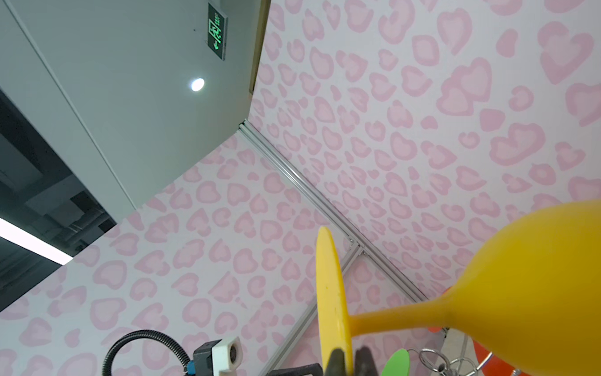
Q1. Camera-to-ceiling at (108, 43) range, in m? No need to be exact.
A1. 1.88

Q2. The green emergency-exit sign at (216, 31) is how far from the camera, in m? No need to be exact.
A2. 2.12

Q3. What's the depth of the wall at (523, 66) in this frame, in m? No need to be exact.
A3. 0.42

